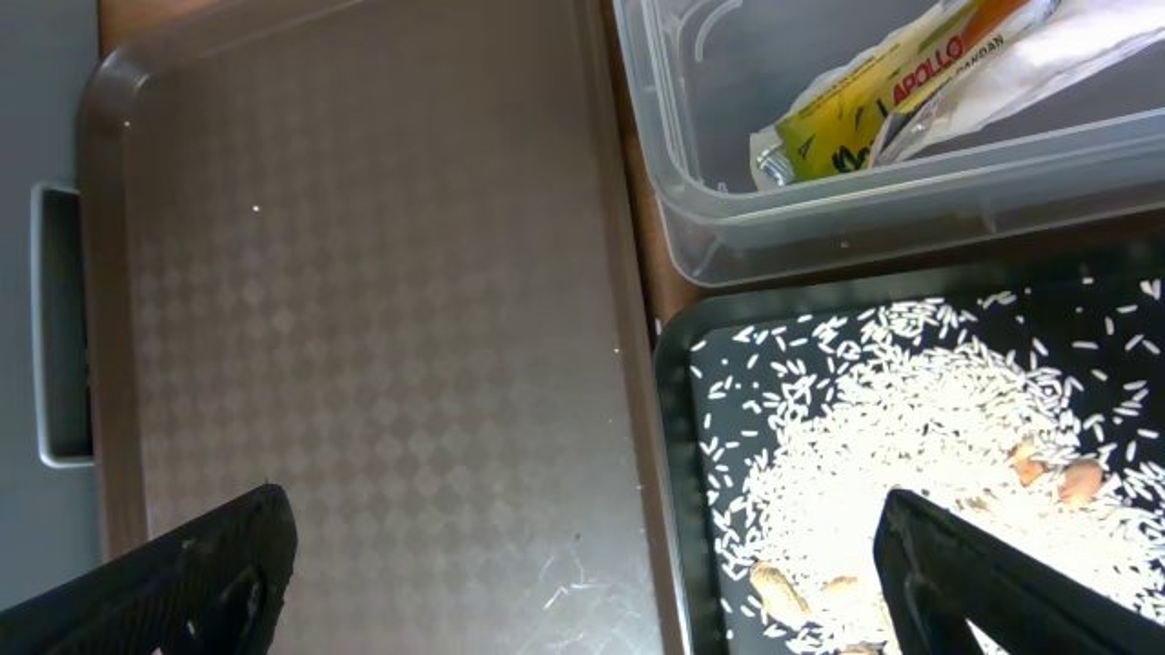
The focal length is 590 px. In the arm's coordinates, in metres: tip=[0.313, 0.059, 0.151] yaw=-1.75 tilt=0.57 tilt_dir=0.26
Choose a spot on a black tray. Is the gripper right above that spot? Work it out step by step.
Black tray: at (1118, 264)
Going straight down, the gripper lands at: (675, 439)
Gap right in the picture ≈ 0.158 m
Gap up in the picture ≈ 0.067 m
Picture right, in the arm's axes = (cos(yaw), sin(yaw)) = (cos(-1.75), sin(-1.75)) = (-0.178, -0.984)
Picture up, in the arm's axes = (-sin(yaw), cos(yaw)) = (0.984, -0.178)
Move = gap right * picture right + gap up * picture up = 0.158 * (-0.178, -0.984) + 0.067 * (0.984, -0.178) = (0.038, -0.167) m
Goal = tip + move = (0.313, 0.059) + (0.038, -0.167) = (0.351, -0.108) m
Distance to move = sqrt(0.038^2 + (-0.167)^2) = 0.171 m
Lined up (within 0.02 m)? 0.171 >= 0.02, so no
